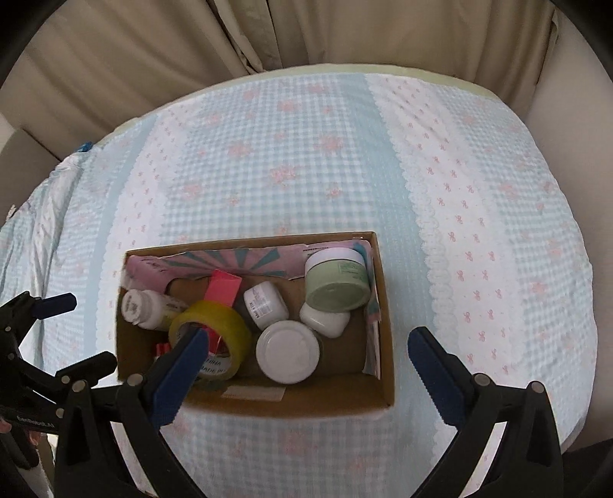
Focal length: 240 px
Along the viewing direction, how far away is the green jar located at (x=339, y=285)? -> I'd estimate 8 inches.
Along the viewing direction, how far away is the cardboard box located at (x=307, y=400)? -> I'd estimate 7 inches.
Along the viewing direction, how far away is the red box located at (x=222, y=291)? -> I'd estimate 10 inches.
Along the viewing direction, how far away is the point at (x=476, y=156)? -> I'd estimate 12 inches.
